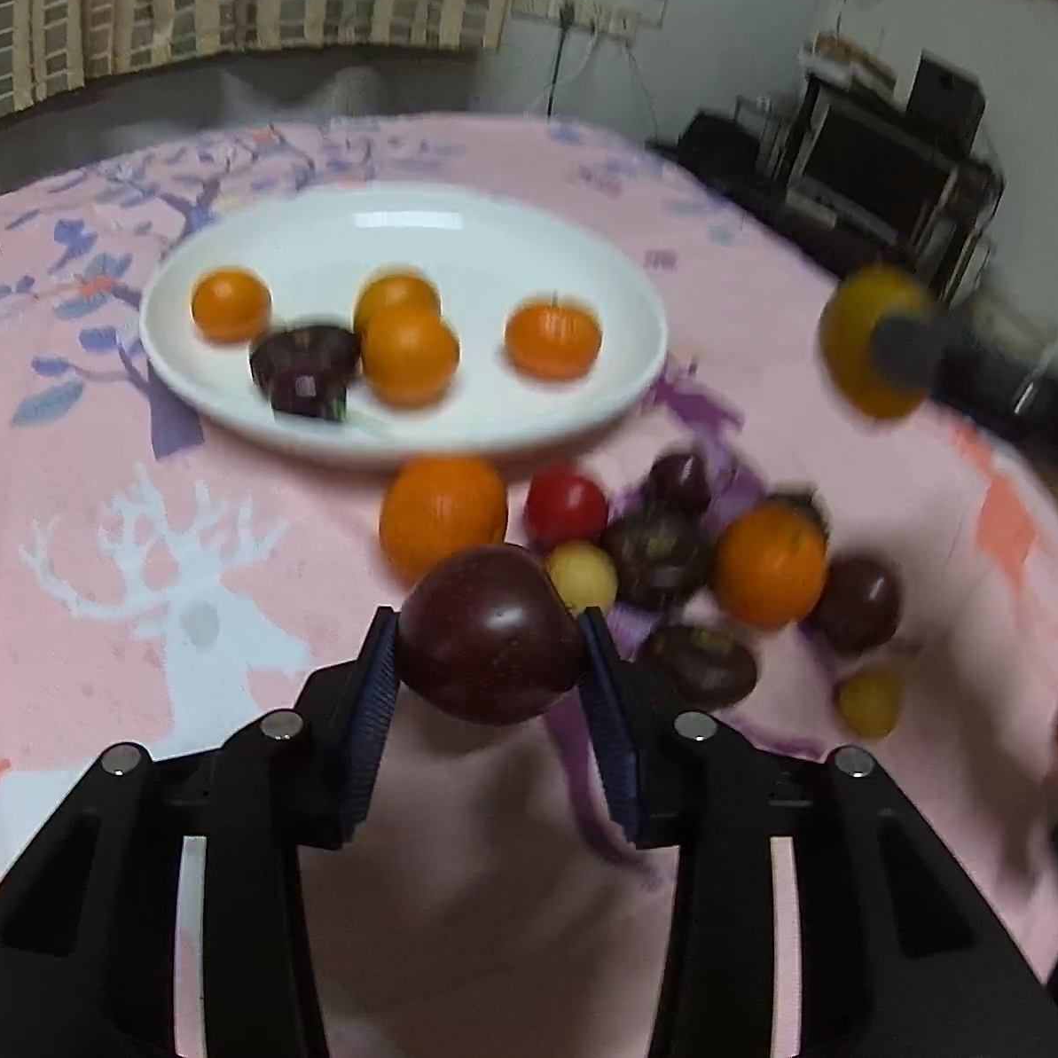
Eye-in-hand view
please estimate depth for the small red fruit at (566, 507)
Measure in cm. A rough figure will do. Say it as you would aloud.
eighteen centimetres
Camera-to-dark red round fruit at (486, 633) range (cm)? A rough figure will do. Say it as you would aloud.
ten centimetres
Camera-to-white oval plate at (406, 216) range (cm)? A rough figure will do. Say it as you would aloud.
thirty-two centimetres
